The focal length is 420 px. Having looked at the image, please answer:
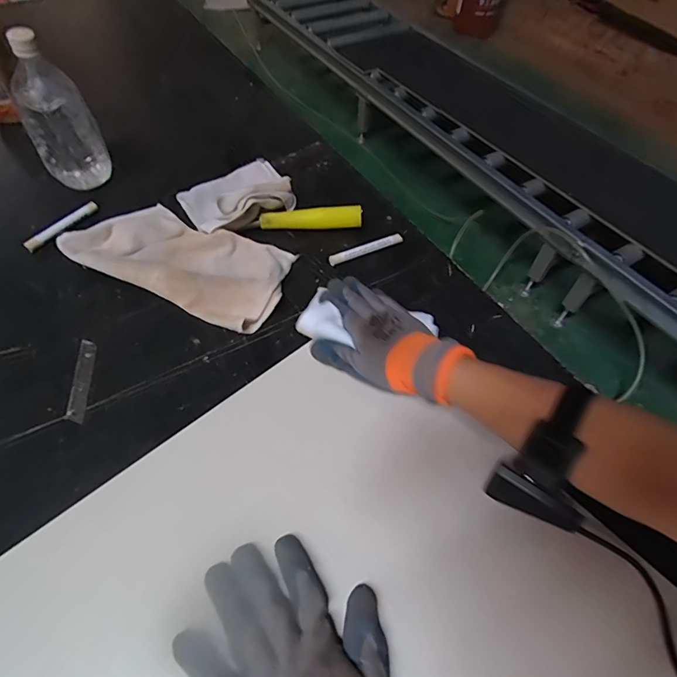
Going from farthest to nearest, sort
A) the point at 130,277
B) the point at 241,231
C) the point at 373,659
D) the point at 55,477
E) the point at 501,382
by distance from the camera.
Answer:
the point at 241,231, the point at 130,277, the point at 55,477, the point at 501,382, the point at 373,659

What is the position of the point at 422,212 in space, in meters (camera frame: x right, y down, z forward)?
(0.367, -0.549, 1.853)

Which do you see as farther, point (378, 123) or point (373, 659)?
point (378, 123)

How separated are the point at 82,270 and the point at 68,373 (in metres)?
0.15

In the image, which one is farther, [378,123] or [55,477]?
[378,123]

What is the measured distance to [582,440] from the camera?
30.4 centimetres

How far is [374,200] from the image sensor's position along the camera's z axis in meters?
0.63

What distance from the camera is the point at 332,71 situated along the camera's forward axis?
2.11m

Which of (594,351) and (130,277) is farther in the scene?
(594,351)

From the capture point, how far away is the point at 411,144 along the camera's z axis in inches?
81.19

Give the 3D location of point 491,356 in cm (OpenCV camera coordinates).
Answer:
(17.7, 2.1, 49.3)

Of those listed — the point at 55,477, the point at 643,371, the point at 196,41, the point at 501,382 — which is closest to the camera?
the point at 501,382

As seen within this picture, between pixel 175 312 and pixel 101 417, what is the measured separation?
0.14m

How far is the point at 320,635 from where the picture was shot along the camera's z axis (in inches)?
11.61

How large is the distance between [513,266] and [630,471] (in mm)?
1482

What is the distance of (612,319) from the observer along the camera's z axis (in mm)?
1433

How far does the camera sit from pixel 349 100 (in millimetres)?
2102

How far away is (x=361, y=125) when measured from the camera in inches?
84.98

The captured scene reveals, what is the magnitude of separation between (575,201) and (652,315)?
1.511 ft

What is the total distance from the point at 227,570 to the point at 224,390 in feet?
0.58

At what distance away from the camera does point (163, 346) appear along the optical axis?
48.8 centimetres

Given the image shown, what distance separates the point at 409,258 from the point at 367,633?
1.390ft

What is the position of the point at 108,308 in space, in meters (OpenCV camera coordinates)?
(-0.277, -0.036, 0.511)
